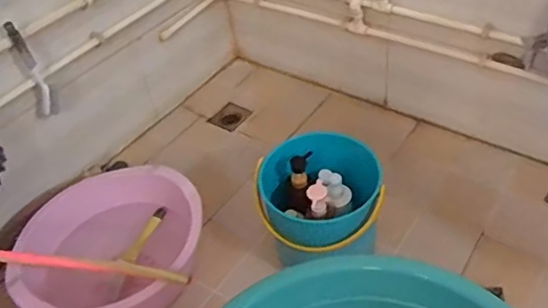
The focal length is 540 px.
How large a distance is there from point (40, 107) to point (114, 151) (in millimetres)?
285

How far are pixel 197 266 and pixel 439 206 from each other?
24.29 inches

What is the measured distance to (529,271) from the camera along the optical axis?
1.190m

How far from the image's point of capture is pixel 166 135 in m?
1.636

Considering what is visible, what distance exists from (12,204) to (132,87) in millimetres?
430

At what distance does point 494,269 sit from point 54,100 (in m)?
1.113

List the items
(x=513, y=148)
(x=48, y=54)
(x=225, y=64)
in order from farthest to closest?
(x=225, y=64) → (x=513, y=148) → (x=48, y=54)

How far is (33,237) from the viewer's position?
125.6cm

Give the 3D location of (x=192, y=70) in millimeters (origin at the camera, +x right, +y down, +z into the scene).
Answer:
(-255, -274, 1733)

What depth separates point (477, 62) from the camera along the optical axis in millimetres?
1286

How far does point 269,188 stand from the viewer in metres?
1.169

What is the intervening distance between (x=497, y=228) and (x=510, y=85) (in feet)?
1.176

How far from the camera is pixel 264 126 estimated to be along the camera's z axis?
5.414 feet

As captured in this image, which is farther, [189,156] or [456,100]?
[189,156]

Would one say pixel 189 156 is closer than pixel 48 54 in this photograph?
No

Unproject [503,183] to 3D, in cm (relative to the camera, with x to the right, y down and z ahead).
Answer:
(60.4, 7.5, 136.2)

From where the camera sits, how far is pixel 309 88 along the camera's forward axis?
175.5cm

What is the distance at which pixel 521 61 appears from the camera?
1204 mm

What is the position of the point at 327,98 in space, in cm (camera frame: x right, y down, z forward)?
(17.6, -18.2, 171.2)

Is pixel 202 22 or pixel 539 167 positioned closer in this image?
pixel 539 167

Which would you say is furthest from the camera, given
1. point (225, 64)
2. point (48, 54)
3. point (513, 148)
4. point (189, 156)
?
point (225, 64)

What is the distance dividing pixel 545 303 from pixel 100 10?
1.251 m

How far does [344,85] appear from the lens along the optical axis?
5.547 ft
